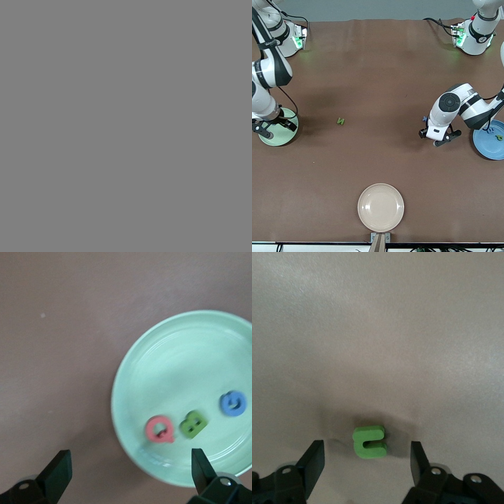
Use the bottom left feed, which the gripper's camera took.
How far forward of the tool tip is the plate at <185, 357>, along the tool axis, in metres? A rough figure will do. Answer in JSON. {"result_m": 0.08}
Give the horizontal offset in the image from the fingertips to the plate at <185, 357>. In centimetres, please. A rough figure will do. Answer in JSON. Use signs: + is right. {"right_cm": 6}
